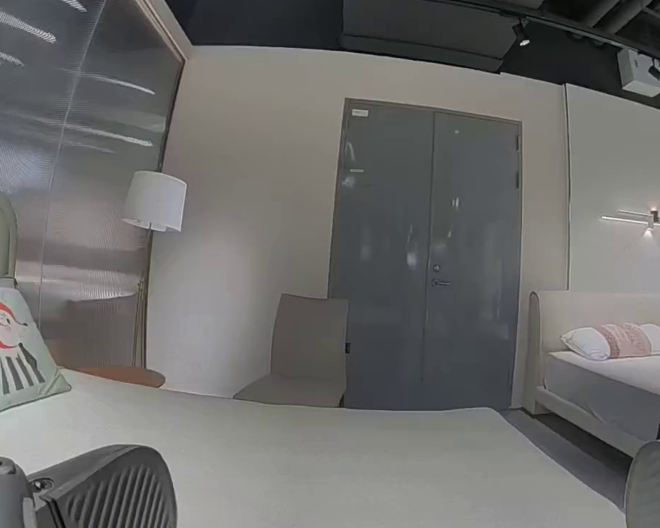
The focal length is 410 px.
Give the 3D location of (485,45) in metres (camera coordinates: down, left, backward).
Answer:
(-1.685, -1.129, -2.648)

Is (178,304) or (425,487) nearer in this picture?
(425,487)

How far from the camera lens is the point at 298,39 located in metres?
3.04

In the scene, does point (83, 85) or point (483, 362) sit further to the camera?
point (483, 362)

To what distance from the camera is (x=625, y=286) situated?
111.10 inches

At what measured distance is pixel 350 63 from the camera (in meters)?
3.02

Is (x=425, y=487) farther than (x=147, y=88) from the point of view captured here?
No

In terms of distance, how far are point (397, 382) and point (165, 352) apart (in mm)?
1728

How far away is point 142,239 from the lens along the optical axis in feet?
9.19

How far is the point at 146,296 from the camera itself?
115.42 inches

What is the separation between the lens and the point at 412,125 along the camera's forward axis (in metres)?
2.98

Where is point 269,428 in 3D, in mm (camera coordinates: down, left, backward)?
(462, 184, -1096)

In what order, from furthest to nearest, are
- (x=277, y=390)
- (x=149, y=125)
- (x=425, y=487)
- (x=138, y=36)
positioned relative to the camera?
(x=149, y=125), (x=138, y=36), (x=277, y=390), (x=425, y=487)

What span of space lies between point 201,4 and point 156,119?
1.30 meters

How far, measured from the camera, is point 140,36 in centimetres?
232.8

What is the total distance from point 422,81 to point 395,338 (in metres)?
2.04

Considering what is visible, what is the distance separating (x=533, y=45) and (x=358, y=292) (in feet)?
8.91

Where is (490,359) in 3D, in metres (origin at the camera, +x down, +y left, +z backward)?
(0.749, -1.204, -2.887)

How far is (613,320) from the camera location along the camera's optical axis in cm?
258.5

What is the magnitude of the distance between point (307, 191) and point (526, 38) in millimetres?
1857

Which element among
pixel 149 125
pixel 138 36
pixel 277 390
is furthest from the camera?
pixel 149 125

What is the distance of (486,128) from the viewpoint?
2959 millimetres

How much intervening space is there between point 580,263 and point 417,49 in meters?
2.19
